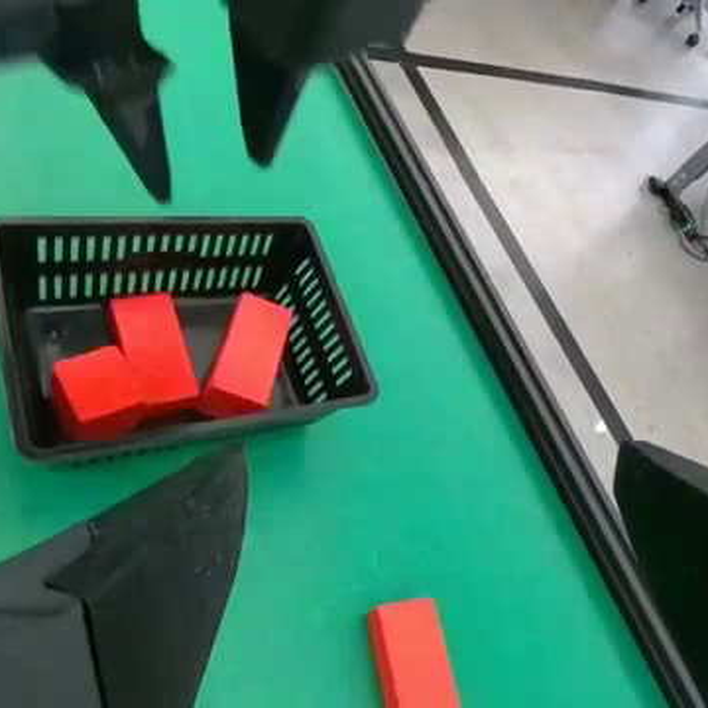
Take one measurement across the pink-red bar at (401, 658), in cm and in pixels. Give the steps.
Actual span ≈ 3.0 cm
Opposite edges: (377, 664), (444, 650)
Span in the image = √((444 − 377)² + (664 − 650)²) = 68 px
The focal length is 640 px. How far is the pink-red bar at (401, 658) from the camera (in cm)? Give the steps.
Distance = focal length × actual span / span in the image = 640 × 3.0 / 68 = 28.2 cm
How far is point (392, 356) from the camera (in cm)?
38.0
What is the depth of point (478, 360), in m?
0.409
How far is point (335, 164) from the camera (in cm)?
44.3
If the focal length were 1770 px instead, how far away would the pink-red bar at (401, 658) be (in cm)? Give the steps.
Distance = focal length × actual span / span in the image = 1770 × 3.0 / 68 = 78.1 cm
